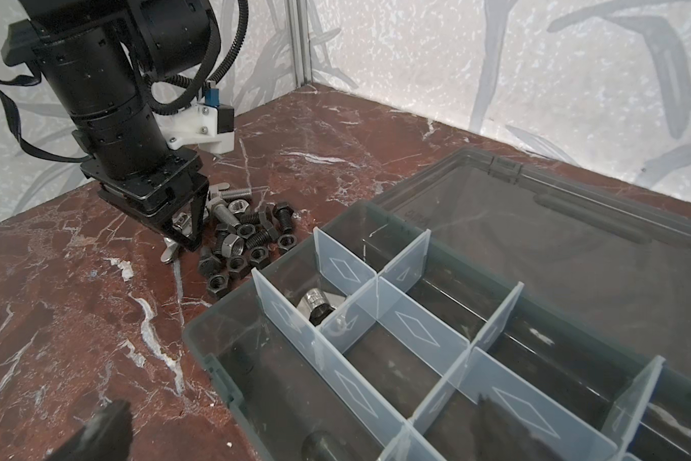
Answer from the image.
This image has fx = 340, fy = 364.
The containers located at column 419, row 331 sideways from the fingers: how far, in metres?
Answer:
Right by 0.088 m.
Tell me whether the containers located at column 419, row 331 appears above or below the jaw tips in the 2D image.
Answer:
Above.
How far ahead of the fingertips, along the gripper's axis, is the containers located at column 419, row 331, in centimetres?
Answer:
12.1 cm.
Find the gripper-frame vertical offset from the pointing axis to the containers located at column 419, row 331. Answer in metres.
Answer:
Down by 0.087 m.
